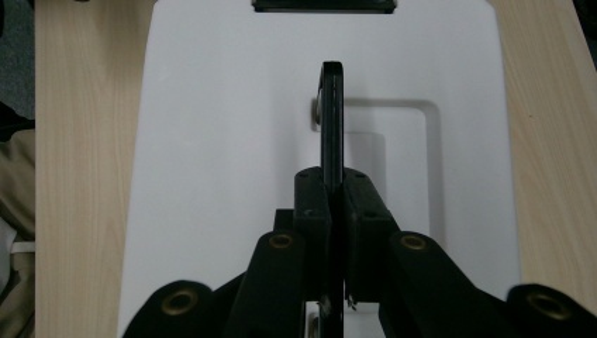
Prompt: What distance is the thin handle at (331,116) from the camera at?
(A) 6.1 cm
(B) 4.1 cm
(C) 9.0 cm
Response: (C) 9.0 cm

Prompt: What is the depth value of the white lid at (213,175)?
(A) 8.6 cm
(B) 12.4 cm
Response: (B) 12.4 cm

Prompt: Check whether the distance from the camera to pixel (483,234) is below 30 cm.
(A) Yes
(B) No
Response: (A) Yes

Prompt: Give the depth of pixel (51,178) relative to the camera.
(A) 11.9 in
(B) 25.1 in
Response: (A) 11.9 in

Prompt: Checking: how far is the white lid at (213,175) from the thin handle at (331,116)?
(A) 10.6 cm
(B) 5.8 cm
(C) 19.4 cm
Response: (B) 5.8 cm

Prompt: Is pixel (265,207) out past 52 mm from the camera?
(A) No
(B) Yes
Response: (B) Yes

